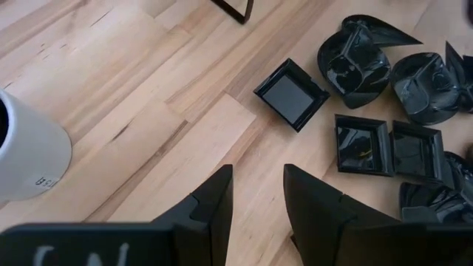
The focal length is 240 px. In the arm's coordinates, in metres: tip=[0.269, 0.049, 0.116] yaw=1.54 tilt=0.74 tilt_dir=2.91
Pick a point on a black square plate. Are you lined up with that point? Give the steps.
Black square plate: at (291, 94)
Where the gripper would land if it went straight down: (225, 203)
Offset right in the image ~ 0.067 m
Offset up in the image ~ 0.113 m
Image right, in the arm's axes = (cos(yaw), sin(yaw)) = (cos(1.54), sin(1.54)) = (0.031, 1.000)
Image up, in the arm's axes = (-sin(yaw), cos(yaw)) = (-1.000, 0.031)
Move = offset right * image right + offset up * image up = 0.067 * (0.031, 1.000) + 0.113 * (-1.000, 0.031) = (-0.111, 0.071) m
Goal = tip + move = (0.269, 0.049) + (-0.111, 0.071) = (0.158, 0.120) m
Length of the move = sqrt((-0.111)**2 + 0.071**2) = 0.132 m
Lined up (within 0.02 m)? 0.132 >= 0.02, so no
